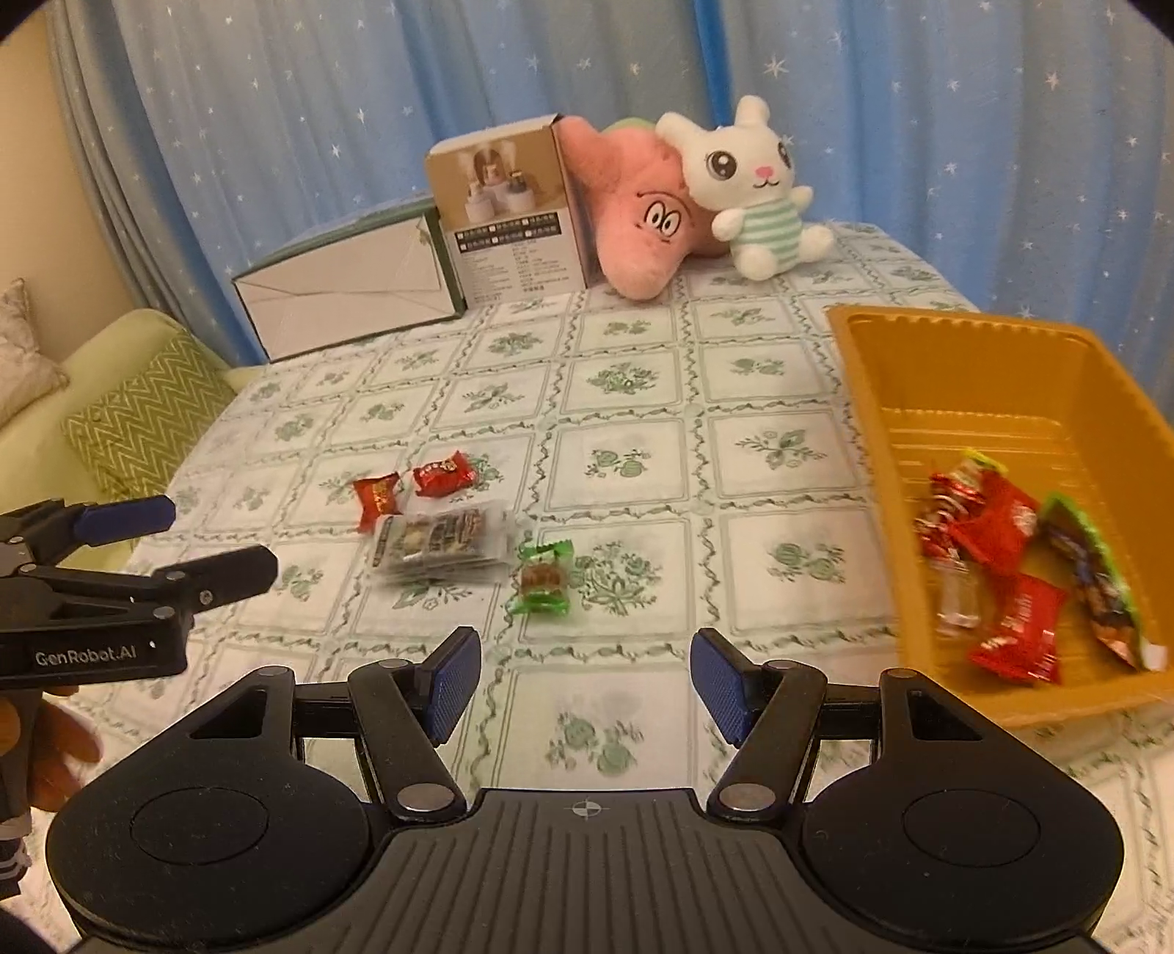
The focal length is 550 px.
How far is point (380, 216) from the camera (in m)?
0.51
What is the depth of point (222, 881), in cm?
3.6
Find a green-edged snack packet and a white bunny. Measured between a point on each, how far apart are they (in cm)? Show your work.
Green-edged snack packet: at (544, 577), depth ≈ 26.7 cm
White bunny: at (739, 173), depth ≈ 41.8 cm
Difference across the image ≈ 37.3 cm
Depth difference = 41.8 − 26.7 = 15.1 cm
Straight-line distance = √(difference across the image² + depth difference²) = √(37.3² + 15.1²) = 40.2 cm
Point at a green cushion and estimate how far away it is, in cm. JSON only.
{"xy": [132, 439], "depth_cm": 88.0}
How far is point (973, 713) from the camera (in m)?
0.07
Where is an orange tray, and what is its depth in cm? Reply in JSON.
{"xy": [1037, 395], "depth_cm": 27.8}
